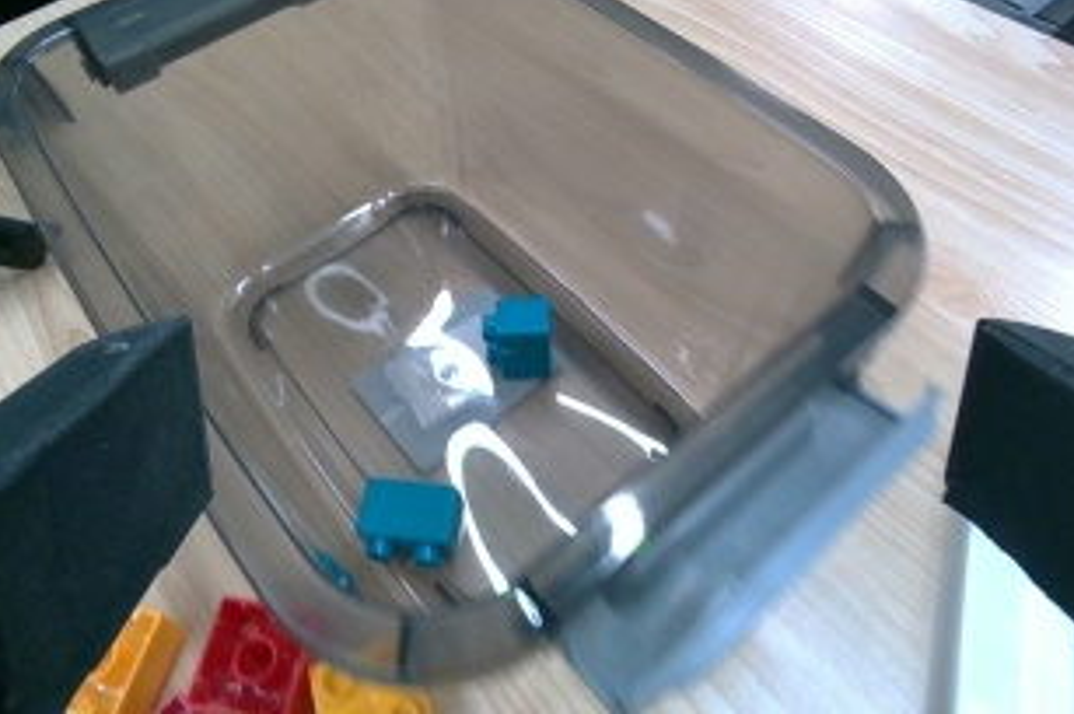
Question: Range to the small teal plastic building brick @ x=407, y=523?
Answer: 246 millimeters

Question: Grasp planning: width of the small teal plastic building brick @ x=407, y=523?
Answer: 22 millimeters

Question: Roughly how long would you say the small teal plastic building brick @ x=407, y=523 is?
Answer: 34 millimeters

